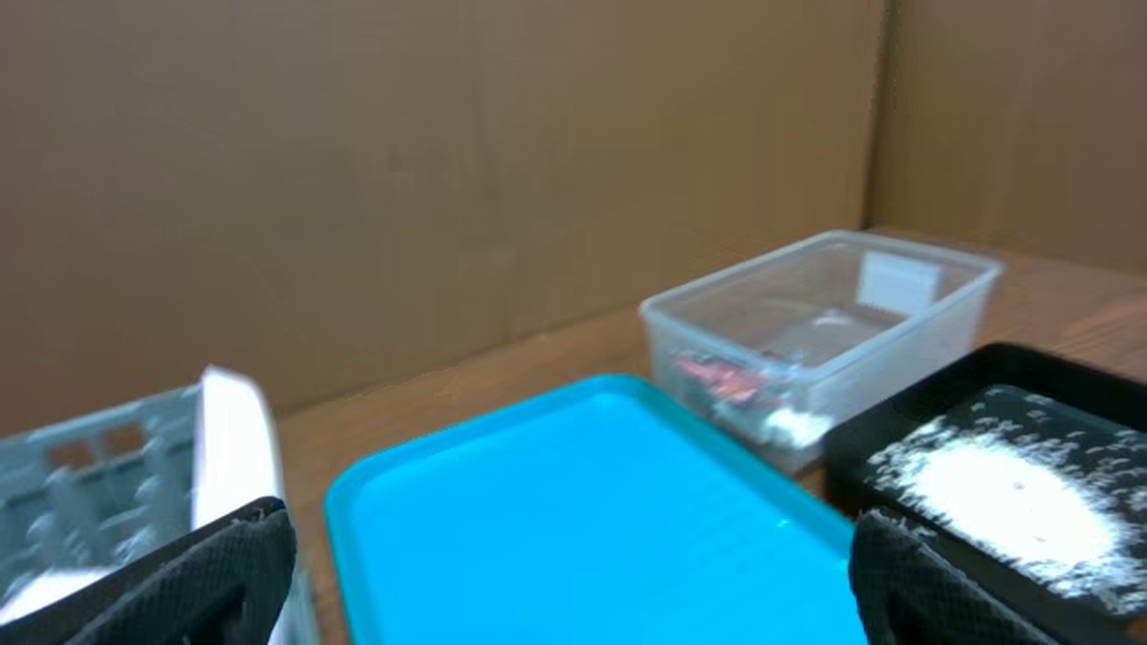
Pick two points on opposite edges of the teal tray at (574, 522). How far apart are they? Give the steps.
True size ≈ 37.0 cm
Edges: (325, 509), (832, 509)
Size in pixels = 832 - 325 = 507 px
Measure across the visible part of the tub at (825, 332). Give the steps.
True size ≈ 31.6 cm
Edges: (681, 401), (995, 283)
Size in pixels = sqrt((995 - 681)^2 + (401 - 283)^2) = 335 px
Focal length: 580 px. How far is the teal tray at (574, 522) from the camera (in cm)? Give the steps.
Distance = focal length * true size / size in pixels = 580 * 37.0 / 507 = 42.3 cm
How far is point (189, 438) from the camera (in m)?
0.46
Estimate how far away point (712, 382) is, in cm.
48.8
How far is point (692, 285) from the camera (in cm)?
57.4
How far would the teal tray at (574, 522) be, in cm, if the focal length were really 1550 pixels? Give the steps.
Distance = focal length * true size / size in pixels = 1550 * 37.0 / 507 = 113.1 cm
